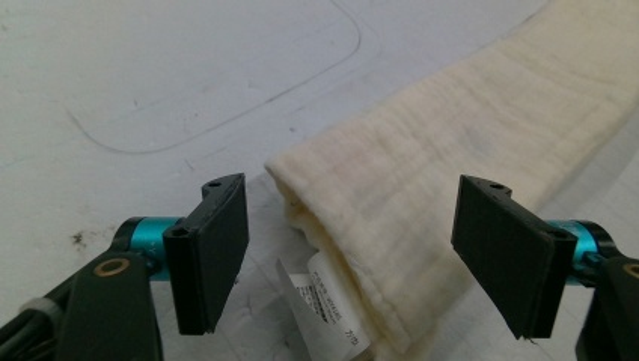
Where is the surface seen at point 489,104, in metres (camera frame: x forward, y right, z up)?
(0.141, 0.074, 0.033)

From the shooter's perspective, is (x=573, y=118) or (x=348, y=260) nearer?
(x=348, y=260)

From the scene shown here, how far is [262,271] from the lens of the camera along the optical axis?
112 millimetres

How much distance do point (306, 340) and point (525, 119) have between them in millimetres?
125

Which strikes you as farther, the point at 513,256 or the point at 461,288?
the point at 461,288

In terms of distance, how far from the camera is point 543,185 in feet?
0.408

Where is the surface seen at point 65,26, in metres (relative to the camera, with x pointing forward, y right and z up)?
(0.152, -0.119, 0.072)

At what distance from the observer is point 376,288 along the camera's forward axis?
0.304 ft

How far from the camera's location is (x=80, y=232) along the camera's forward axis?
0.109 meters

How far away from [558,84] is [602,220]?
0.064 m

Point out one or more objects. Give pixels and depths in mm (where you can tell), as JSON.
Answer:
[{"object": "cloth", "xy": [452, 173]}, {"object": "small white care label", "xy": [324, 312], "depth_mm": 94}]

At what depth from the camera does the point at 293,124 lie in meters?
0.144

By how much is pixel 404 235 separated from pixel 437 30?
0.478 feet

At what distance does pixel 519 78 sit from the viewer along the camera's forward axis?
151 mm

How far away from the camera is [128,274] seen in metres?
0.061

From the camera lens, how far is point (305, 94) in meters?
0.153

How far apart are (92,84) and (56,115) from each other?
19 millimetres

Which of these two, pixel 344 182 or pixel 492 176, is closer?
pixel 344 182
